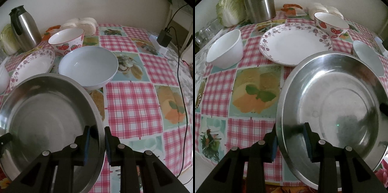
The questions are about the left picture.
Could you estimate how far the spot at column 67, row 124 is from the camera?
Answer:
141 millimetres
Give the depth of the pale blue bowl at pixel column 89, row 65 relative to the camera.
Answer:
195 millimetres
Does the spot at column 107, row 90 fall at a range of less than 300 millimetres from the camera? (Y/N)
Answer:
Y
Please compare the spot at column 70, row 43 and the spot at column 141, row 159 and say which is nearer to the camera.
Answer:
the spot at column 141, row 159
From the camera's point of view, which is nearer: the spot at column 84, row 104 or the spot at column 127, row 113?
Answer:
the spot at column 84, row 104
